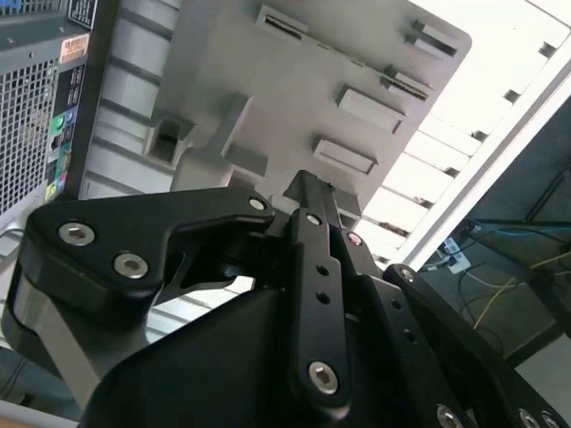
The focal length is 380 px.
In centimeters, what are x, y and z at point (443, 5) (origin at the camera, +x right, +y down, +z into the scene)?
(11.9, -15.8, 28.2)

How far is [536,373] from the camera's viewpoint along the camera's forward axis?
5.298ft

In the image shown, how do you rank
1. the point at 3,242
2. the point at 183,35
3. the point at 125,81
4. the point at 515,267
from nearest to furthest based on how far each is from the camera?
the point at 183,35 → the point at 125,81 → the point at 3,242 → the point at 515,267

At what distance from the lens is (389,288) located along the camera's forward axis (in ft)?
0.339

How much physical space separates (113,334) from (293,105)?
27.5cm

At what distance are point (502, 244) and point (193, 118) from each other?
1335 millimetres

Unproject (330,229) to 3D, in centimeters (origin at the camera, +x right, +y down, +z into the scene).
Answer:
(1.6, 0.5, 13.6)

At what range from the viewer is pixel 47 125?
0.280 meters

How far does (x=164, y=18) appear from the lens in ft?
0.965

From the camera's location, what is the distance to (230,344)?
7.2cm

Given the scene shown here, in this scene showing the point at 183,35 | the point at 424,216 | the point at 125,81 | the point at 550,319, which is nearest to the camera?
the point at 183,35

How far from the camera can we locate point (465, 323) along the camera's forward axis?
0.110 metres

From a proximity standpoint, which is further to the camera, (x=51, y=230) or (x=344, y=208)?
(x=344, y=208)

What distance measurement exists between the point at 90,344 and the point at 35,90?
0.244 m

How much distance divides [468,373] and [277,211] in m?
0.075

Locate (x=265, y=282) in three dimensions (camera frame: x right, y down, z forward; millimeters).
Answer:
(-6, 21, 115)

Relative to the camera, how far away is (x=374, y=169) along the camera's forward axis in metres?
0.337

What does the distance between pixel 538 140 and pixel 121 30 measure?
4.112 feet

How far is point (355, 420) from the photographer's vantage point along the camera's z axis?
0.068 m

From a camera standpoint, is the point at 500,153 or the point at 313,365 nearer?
the point at 313,365

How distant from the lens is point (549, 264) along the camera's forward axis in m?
1.382

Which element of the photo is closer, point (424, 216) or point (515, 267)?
point (424, 216)

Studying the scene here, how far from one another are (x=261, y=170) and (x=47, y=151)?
0.172m
